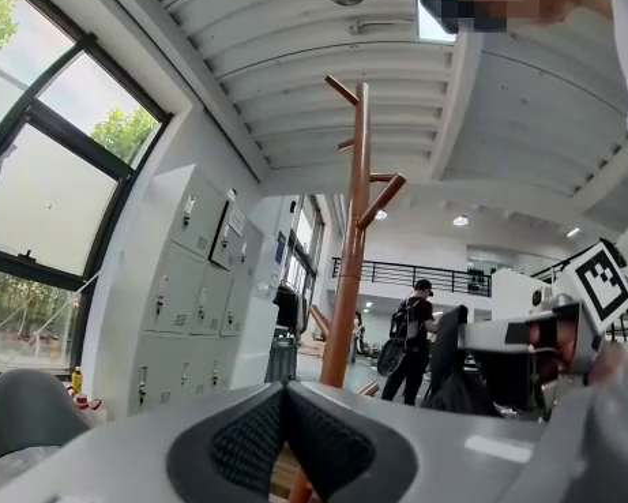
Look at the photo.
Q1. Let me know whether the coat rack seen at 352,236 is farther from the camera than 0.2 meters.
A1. yes

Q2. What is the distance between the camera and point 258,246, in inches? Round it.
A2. 67

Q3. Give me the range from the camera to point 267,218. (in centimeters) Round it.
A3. 280

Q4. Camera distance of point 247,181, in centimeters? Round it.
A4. 226

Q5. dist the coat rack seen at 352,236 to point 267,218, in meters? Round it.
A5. 2.62

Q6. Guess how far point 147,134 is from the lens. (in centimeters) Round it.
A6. 129

